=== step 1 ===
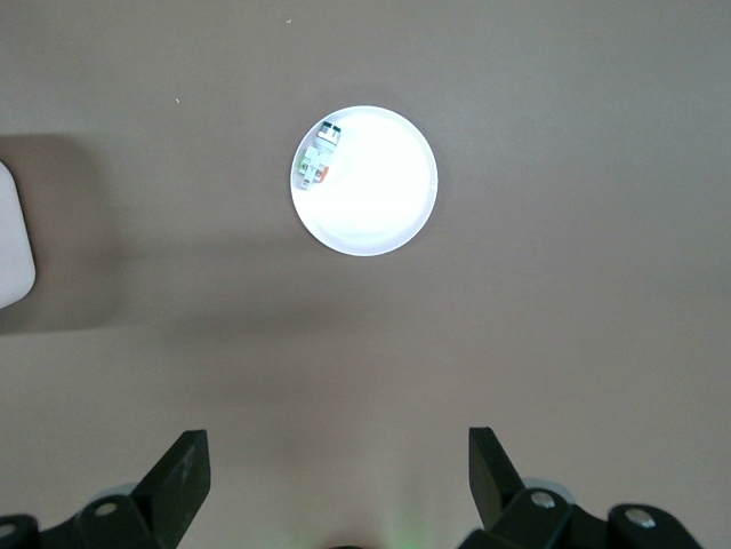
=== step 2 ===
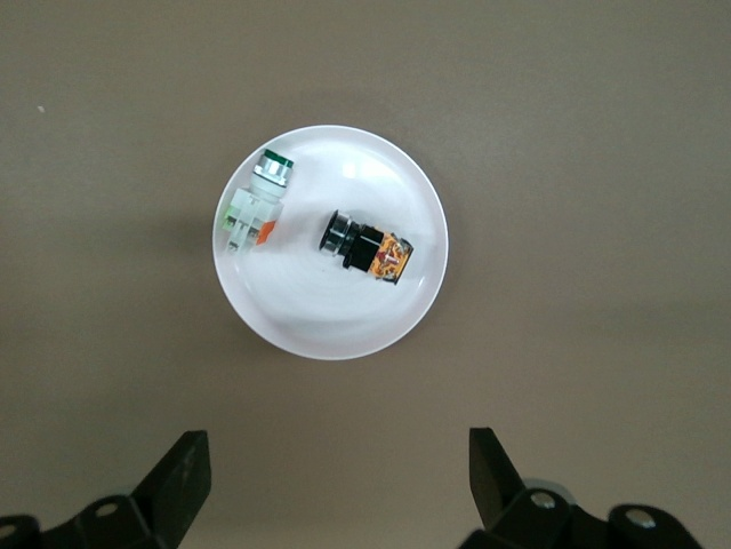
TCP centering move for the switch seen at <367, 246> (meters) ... right 0.012, then up 0.062
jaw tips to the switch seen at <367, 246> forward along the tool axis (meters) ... 0.176
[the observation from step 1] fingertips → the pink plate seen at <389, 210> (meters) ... 0.437
